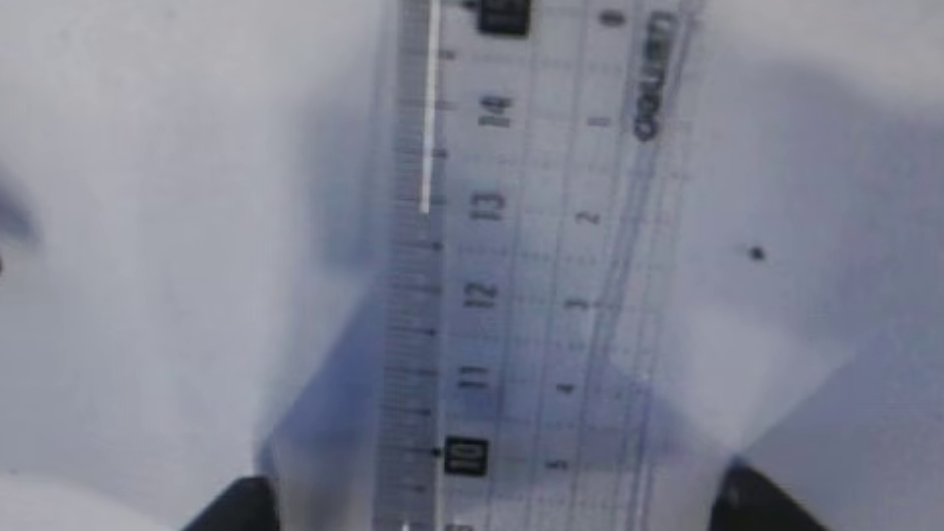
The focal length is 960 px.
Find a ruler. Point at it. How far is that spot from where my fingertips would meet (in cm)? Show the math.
Where the fingertips would meet: at (488, 500), depth ≈ 12.1 cm
Ruler: at (543, 59), depth ≈ 9.6 cm
Forward = object depth - fingertip depth = 9.6 - 12.1 = -2.5 cm
Right of the fingertips ≈ 0.6 cm
Down from the fingertips ≈ -4.9 cm
Straight-line distance = √(forward² + right² + down²) = √((-2.5)² + 0.6² + (-4.9)²) = 5.5 cm
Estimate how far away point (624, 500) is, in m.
0.119
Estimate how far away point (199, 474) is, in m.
0.122
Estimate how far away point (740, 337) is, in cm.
10.8
